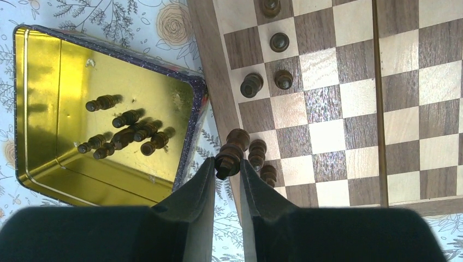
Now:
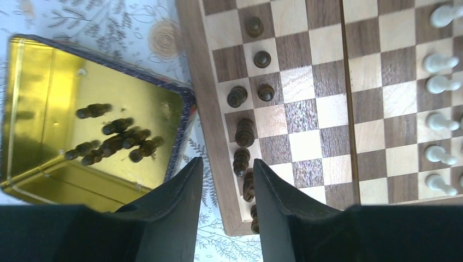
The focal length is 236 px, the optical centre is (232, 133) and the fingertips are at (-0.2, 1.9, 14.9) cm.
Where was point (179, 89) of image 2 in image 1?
[189, 79]
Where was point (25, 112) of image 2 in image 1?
[37, 105]
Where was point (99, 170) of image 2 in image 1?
[114, 162]
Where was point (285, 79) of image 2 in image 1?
[305, 64]
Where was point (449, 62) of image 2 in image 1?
out of view
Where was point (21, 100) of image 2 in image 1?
[31, 93]
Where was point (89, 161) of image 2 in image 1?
[101, 154]
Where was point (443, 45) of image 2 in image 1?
out of view
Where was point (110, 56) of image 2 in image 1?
[117, 45]
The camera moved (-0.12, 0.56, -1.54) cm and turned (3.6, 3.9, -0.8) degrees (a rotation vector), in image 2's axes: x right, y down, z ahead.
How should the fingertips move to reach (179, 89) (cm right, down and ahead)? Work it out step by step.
Match in image 1: (189, 79)
Lens distortion: small
Corrected for the turn = (189, 79) rotated by (-3.6, -3.9, 0.8) degrees = (173, 93)
Shift in x = 173 - 179 = -6 px, too small to triangulate
Depth by eye ~ 21.1 cm
Right of the camera = (x - centre x) * depth / focal length = (179 - 232) * 21.1 / 236 = -4.7 cm
Down from the camera = (y - centre y) * depth / focal length = (89 - 133) * 21.1 / 236 = -3.9 cm
Offset = (right, down, depth) - fingertips = (-4.7, -3.9, 21.1) - (-0.2, 1.9, 14.9) = (-4.5, -5.8, 6.2) cm
If I closed now, would that point be between the fingertips? no
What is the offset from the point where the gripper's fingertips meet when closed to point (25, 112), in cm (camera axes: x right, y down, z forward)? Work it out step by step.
Match in image 1: (37, 105)
Lens distortion: small
Corrected for the turn = (37, 105) rotated by (-3.6, -3.9, 0.8) degrees = (10, 116)
Shift in x = 10 - 25 = -15 px
Pixels from centre = 10 - 232 = -222 px
Depth = (focal length * move right - pixels from centre * move ahead) / shift = (236 * (-0.12) - (-222) * (-1.54)) / (-15) = (-28.32 - 341.88) / (-15) = -370.2 / (-15) = 24.7 cm
Right of the camera ~ -22.1 cm
Down from the camera ~ -2.2 cm
Offset = (right, down, depth) - fingertips = (-22.1, -2.2, 24.7) - (-0.2, 1.9, 14.9) = (-21.9, -4.1, 9.8) cm
If I closed now, would that point be between the fingertips? no
